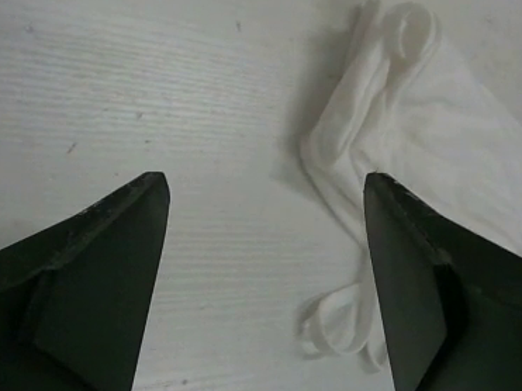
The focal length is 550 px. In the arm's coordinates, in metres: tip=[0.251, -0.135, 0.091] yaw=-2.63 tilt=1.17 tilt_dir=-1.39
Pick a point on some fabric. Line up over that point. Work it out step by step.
Fabric: at (408, 116)
Going straight down, the gripper lands at: (140, 196)
Offset right in the picture ≈ 0.124 m
Offset up in the picture ≈ 0.041 m
Picture right, in the arm's axes = (cos(yaw), sin(yaw)) = (cos(-2.63), sin(-2.63)) = (-0.872, -0.490)
Picture up, in the arm's axes = (-sin(yaw), cos(yaw)) = (0.490, -0.872)
Move = offset right × picture right + offset up × picture up = 0.124 × (-0.872, -0.490) + 0.041 × (0.490, -0.872) = (-0.088, -0.097) m
Target = tip + move = (0.251, -0.135) + (-0.088, -0.097) = (0.163, -0.232) m
Length of the move = √((-0.088)² + (-0.097)²) = 0.131 m
Already lined up (within 0.02 m)? 0.131 ≥ 0.02, so no
